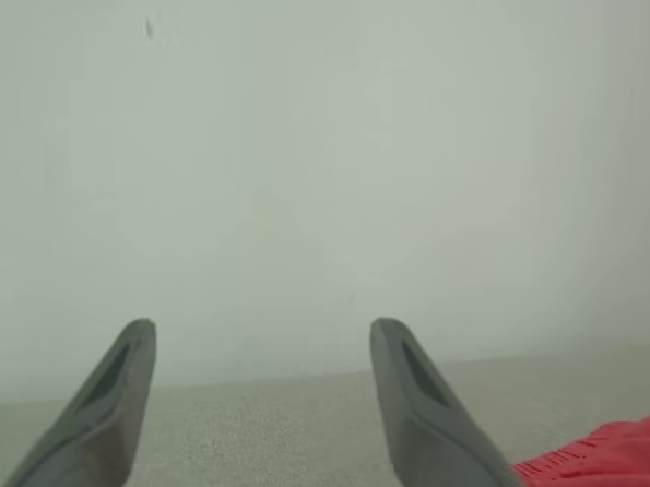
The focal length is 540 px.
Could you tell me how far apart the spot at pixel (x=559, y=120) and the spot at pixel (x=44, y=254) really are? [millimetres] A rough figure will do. 532
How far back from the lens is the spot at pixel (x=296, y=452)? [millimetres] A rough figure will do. 309
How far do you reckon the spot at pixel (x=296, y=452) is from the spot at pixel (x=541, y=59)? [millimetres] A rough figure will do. 463
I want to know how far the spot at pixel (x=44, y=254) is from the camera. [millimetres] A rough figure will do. 450
